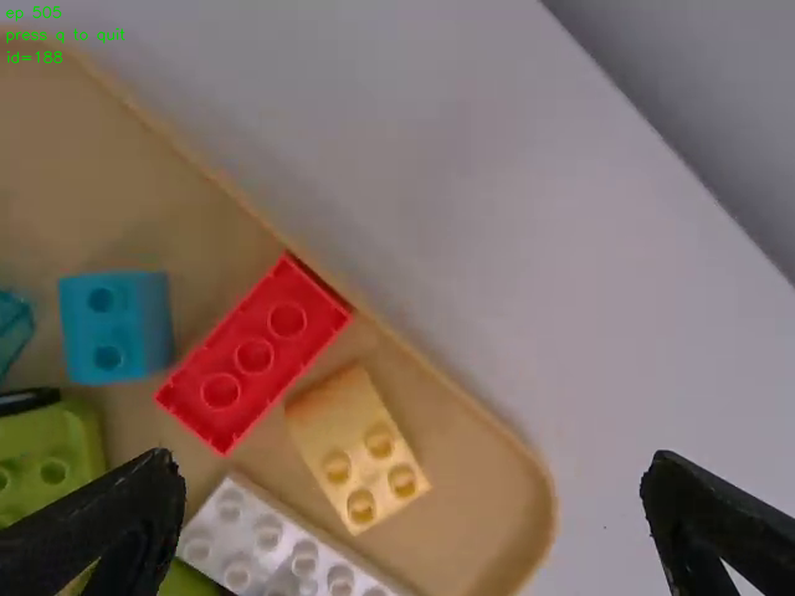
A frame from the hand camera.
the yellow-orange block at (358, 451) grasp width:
3.4 centimeters
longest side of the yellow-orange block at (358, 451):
5.3 centimeters
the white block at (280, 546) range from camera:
17.3 centimeters
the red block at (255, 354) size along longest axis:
6.7 centimeters
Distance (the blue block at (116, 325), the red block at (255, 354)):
4.3 centimeters
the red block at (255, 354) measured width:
3.2 centimeters
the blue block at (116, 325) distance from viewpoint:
14.5 centimeters
